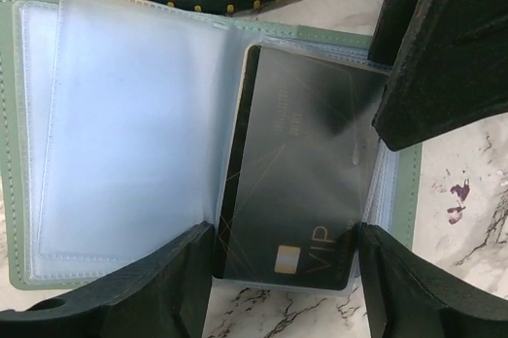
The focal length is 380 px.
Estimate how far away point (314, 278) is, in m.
0.153
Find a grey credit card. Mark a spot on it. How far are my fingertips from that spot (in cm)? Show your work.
Where the fingertips would meet: pixel (287, 233), depth ≈ 14.9 cm
Grey credit card: pixel (306, 139), depth ≈ 14.3 cm
Forward = object depth − fingertip depth = 14.3 − 14.9 = -0.6 cm
Right of the fingertips ≈ 0.8 cm
Down from the fingertips ≈ -3.6 cm
Straight-line distance = √(forward² + right² + down²) = √((-0.6)² + 0.8² + (-3.6)²) = 3.7 cm
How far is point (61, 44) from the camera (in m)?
0.127
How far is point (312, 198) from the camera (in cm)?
14.7
